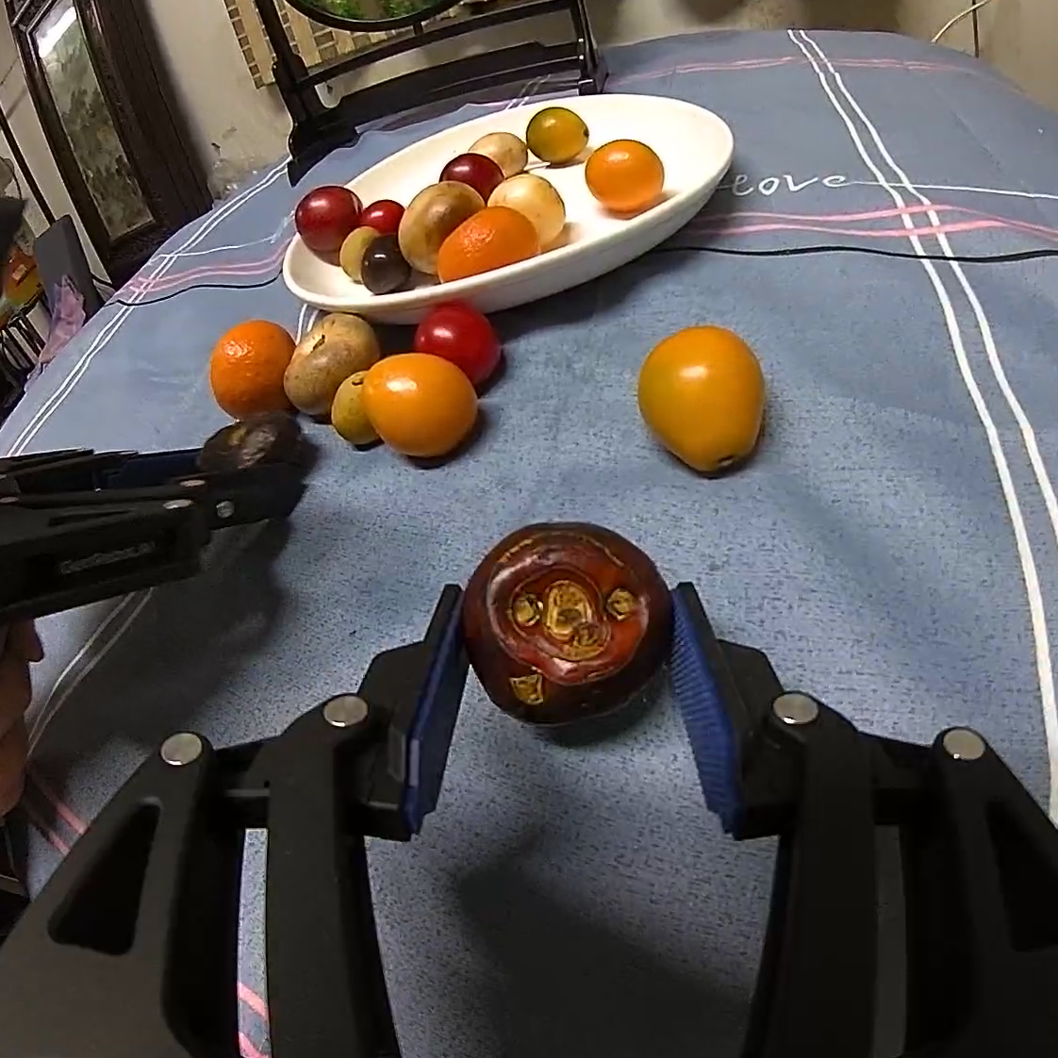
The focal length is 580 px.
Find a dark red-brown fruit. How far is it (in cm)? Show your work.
Pixel: (568, 605)
Edge pixels: (463, 624), (670, 624)
Size in the image = 670 - 463 = 207 px
True size ~ 4.0 cm
Depth = focal length * true size / size in the image = 580 * 4.0 / 207 = 11.2 cm
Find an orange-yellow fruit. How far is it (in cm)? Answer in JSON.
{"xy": [248, 363], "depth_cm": 21.2}
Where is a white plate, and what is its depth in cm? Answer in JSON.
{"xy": [693, 141], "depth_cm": 28.8}
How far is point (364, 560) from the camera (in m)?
0.171
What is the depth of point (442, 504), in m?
0.180
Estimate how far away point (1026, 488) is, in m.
0.131
